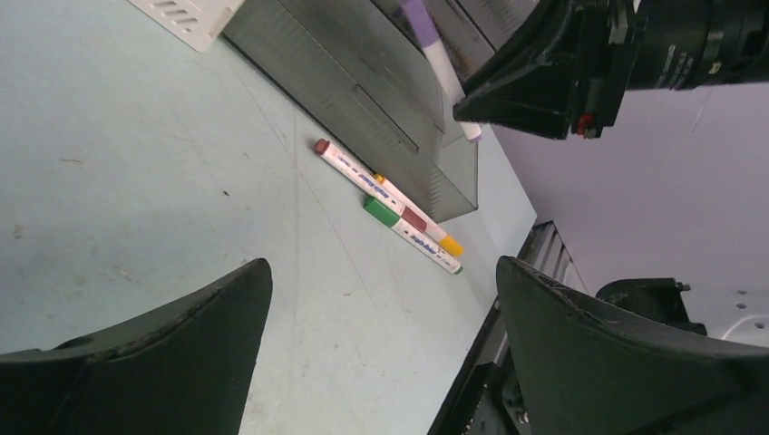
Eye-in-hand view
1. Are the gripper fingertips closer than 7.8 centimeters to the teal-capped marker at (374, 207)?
no
